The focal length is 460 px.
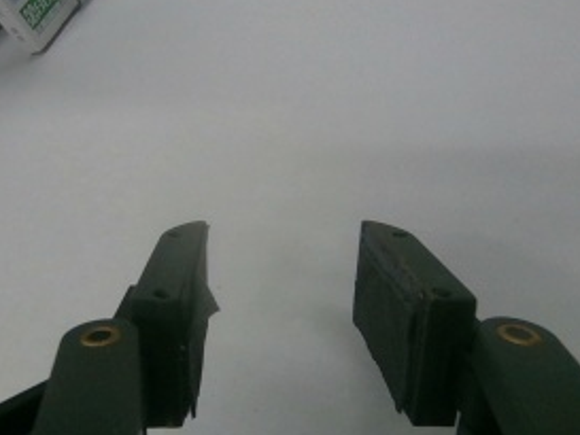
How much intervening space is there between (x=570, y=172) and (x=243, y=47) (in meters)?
0.149

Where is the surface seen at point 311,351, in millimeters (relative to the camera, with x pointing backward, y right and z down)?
(-129, 6, 37)

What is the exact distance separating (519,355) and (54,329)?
15.2 centimetres

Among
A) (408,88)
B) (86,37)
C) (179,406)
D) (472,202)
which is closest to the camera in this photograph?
(179,406)

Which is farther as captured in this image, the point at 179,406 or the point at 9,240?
the point at 9,240

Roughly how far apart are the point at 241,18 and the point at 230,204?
0.122m

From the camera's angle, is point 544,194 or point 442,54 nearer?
point 544,194

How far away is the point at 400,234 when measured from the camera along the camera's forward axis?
0.095 m

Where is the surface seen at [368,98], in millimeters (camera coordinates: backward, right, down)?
(-177, 29, -44)

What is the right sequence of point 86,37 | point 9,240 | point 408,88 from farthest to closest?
point 86,37, point 9,240, point 408,88

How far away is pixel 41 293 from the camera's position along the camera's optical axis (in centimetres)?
17.2

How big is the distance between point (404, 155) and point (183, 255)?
3.78 inches

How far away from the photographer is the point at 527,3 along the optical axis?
18.0 cm

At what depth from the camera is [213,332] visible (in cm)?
14.1

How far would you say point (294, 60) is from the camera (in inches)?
8.06

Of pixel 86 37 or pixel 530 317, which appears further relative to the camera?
pixel 86 37

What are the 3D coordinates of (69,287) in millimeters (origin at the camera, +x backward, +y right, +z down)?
(-169, -85, 27)

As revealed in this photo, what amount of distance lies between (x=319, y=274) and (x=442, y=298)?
0.070 meters

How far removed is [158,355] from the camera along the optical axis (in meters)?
0.071

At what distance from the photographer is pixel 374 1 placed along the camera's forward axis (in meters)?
0.210

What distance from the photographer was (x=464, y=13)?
18.8cm

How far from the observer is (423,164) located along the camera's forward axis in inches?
6.04

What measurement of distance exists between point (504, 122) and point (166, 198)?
0.398 feet
